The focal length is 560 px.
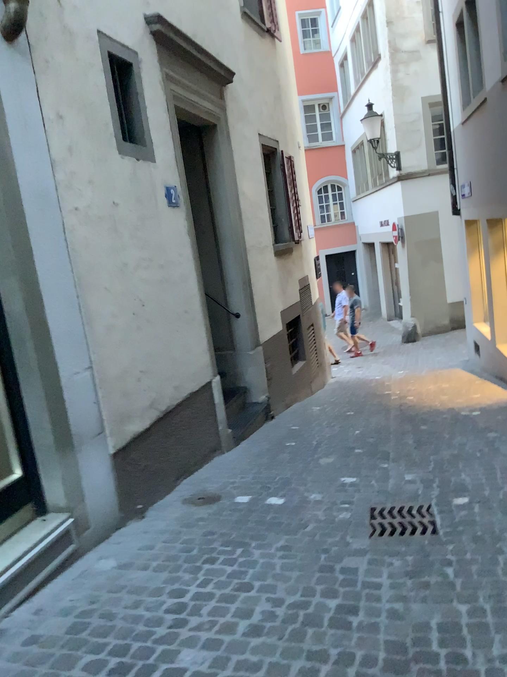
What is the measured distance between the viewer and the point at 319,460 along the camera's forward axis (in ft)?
14.9

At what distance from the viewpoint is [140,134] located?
4094 millimetres

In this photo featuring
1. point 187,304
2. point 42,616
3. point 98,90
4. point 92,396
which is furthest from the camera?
point 187,304

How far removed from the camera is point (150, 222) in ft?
13.3

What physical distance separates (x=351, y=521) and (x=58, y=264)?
86.7 inches

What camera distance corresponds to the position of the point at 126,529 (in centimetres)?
327

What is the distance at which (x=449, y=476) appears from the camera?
392 cm

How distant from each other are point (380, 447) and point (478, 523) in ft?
5.61

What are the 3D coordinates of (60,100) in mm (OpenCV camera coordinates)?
(-1077, -1295, 3158)

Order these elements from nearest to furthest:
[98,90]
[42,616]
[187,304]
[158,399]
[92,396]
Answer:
[42,616], [92,396], [98,90], [158,399], [187,304]

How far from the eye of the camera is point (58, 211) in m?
3.05

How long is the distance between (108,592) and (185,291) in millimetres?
2519

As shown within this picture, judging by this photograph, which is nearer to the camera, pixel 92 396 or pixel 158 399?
pixel 92 396

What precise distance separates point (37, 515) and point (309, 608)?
4.81 feet

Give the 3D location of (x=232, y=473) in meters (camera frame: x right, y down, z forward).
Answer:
(-0.15, 1.08, 4.28)

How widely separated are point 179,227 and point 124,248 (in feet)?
3.07

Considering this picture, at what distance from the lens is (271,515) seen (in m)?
3.41

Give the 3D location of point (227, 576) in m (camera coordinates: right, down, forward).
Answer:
(-0.12, 1.16, 2.66)

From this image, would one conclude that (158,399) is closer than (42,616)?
No

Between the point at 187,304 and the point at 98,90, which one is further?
the point at 187,304

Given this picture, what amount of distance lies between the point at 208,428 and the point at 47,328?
7.08 feet

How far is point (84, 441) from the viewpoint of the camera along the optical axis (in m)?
3.10

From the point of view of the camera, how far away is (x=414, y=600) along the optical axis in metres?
2.37
